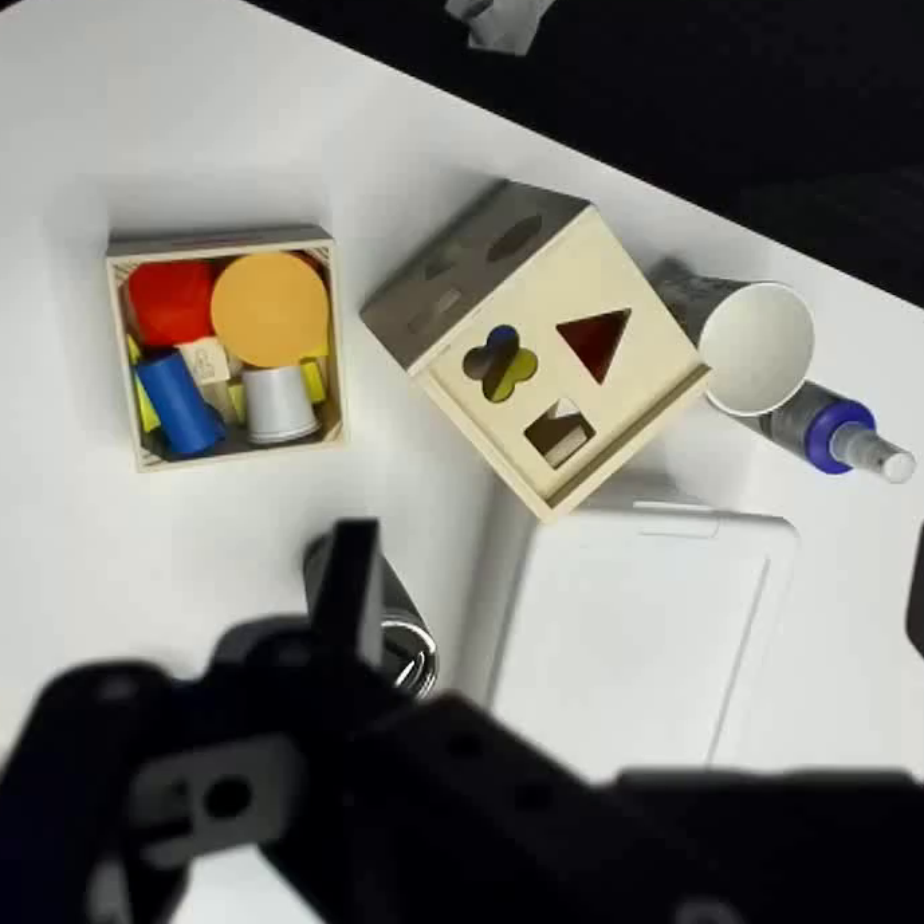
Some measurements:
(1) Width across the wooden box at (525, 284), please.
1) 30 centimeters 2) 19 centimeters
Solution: 2)
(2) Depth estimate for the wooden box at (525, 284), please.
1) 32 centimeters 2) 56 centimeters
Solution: 2)
